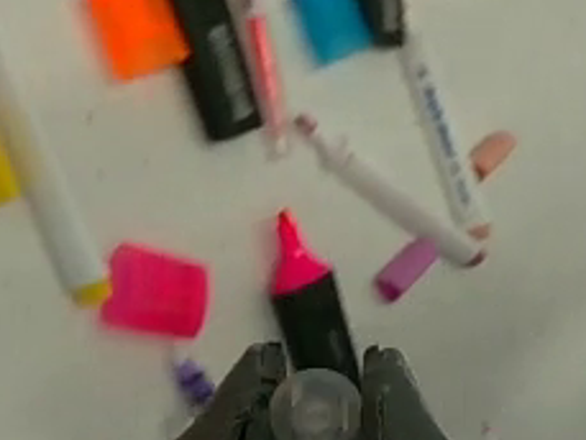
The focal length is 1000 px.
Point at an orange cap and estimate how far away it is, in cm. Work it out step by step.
Pixel: (136, 26)
Edges: (95, 39), (172, 10)
Apparent size = √((172 - 95)² + (39 - 10)²) = 82 px
Real size ≈ 2.7 cm
Depth = focal length × real size / apparent size = 1000 × 2.7 / 82 = 32.9 cm
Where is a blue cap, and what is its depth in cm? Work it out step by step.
Pixel: (331, 21)
Edges: (297, 32), (359, 8)
Apparent size = √((359 - 297)² + (32 - 8)²) = 66 px
Real size ≈ 2.7 cm
Depth = focal length × real size / apparent size = 1000 × 2.7 / 66 = 40.9 cm
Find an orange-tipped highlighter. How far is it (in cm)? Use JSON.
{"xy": [205, 39], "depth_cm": 34.4}
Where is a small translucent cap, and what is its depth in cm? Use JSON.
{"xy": [316, 402], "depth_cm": 12.0}
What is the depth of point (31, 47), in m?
0.310
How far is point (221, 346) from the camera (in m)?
0.344
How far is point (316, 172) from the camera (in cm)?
38.9
